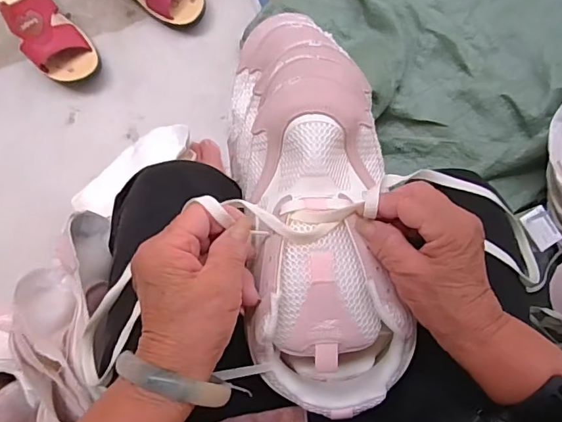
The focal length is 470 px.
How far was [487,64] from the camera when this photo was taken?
0.785 metres

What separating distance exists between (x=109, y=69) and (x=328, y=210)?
2.034 feet

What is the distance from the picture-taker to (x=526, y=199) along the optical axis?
28.21 inches

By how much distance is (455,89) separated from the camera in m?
0.778

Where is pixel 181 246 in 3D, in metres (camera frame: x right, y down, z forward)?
(-0.056, 0.022, 0.281)

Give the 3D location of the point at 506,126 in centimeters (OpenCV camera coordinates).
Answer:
(37.7, -13.9, 76.6)

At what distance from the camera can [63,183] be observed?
0.800m

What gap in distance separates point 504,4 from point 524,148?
266 mm

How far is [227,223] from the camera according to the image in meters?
0.311

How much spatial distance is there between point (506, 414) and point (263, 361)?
6.48 inches

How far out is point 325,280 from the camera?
1.041ft

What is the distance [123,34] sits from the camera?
2.716 feet

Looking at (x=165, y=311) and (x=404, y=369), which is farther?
(x=404, y=369)

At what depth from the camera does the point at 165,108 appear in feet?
2.729

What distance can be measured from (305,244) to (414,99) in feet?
1.782

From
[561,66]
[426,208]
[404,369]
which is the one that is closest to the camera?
[426,208]

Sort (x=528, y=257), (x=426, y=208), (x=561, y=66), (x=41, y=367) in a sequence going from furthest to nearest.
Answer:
1. (x=561, y=66)
2. (x=41, y=367)
3. (x=528, y=257)
4. (x=426, y=208)

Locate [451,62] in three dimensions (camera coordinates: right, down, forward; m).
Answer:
(0.286, -0.243, 0.786)

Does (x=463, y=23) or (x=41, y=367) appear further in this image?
(x=463, y=23)

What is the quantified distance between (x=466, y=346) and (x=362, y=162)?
0.526 ft

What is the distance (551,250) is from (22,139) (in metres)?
0.846

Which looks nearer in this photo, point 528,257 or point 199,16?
point 528,257

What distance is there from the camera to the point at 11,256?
0.787 m
